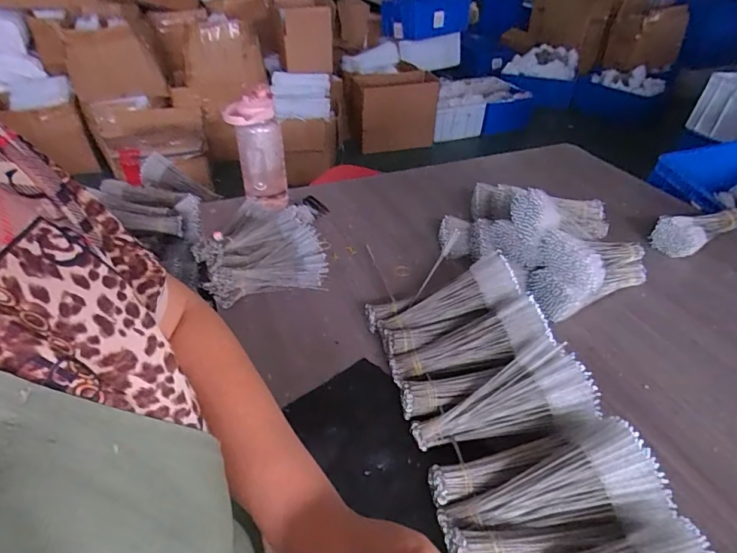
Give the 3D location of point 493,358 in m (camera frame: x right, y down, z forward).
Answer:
(0.182, 0.121, 0.676)

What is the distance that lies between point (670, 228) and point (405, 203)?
0.598 metres

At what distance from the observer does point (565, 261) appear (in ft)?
2.689

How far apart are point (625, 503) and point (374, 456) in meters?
0.302

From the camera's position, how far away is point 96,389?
176mm

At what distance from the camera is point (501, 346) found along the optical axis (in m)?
0.675

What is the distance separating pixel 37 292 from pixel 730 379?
92.4 centimetres

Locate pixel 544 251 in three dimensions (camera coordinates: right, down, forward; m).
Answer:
(0.324, -0.047, 0.854)

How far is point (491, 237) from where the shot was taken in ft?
3.108

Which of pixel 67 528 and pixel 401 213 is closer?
pixel 67 528

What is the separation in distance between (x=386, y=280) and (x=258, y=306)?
0.274 m

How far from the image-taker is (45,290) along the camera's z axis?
7.08 inches

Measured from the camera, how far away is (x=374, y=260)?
1.007 m

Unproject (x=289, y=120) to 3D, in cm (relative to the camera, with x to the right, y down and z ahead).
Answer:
(-44.4, -87.5, 253.0)

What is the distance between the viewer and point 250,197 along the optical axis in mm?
1149

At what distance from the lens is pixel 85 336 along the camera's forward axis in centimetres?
18.6

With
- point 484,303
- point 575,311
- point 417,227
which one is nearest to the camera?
point 484,303

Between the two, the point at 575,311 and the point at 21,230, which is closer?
the point at 21,230

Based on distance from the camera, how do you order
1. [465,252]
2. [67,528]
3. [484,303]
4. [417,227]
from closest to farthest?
[67,528] < [484,303] < [465,252] < [417,227]

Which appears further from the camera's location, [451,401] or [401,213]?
[401,213]

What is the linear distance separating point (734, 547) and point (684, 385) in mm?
246

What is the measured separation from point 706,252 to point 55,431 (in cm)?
124.1

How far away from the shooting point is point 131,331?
0.203 meters
